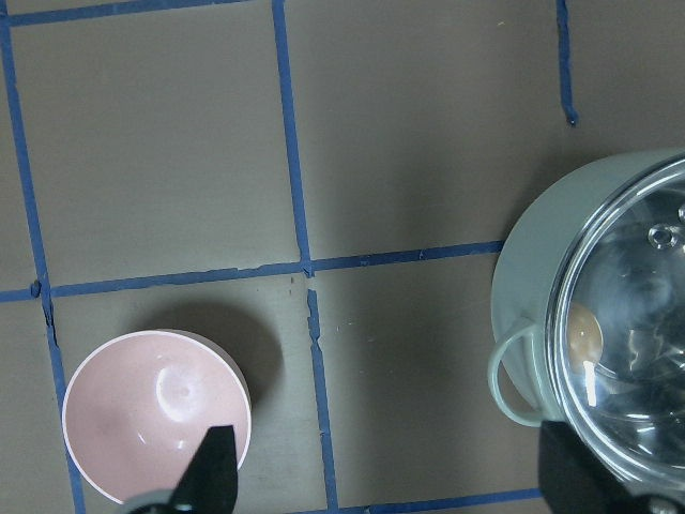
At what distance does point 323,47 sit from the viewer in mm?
431

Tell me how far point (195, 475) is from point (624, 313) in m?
0.399

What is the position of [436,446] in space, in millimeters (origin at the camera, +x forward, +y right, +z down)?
(466, 84, 179)

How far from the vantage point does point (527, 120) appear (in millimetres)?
436

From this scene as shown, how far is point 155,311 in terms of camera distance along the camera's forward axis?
45.4 cm

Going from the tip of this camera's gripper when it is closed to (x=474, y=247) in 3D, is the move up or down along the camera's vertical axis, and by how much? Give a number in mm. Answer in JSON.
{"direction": "up", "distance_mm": 66}

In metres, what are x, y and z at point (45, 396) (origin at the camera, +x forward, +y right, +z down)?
(0.462, -0.283, 0.132)

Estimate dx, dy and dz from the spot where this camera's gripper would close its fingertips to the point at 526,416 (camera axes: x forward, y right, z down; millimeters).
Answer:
(179, 111, 51)

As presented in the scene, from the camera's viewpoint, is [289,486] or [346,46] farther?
[289,486]

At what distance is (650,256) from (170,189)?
414 millimetres

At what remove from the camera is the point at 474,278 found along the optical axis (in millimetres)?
451

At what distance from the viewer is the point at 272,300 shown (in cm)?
45.3

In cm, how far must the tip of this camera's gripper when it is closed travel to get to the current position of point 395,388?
30.9

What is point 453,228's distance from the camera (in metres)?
0.446

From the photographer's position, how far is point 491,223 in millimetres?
446

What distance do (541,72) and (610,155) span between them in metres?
0.097

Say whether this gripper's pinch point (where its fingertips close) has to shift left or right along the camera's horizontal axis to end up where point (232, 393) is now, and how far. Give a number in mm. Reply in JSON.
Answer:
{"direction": "left", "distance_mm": 114}

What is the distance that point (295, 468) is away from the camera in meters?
0.469

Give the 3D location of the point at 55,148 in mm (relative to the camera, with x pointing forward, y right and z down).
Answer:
(439, -260, -96)

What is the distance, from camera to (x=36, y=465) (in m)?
0.469

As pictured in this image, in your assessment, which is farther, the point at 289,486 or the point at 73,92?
the point at 289,486

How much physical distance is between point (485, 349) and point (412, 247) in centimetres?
11.7

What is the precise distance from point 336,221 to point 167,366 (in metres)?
0.202

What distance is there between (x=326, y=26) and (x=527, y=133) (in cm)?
19.9
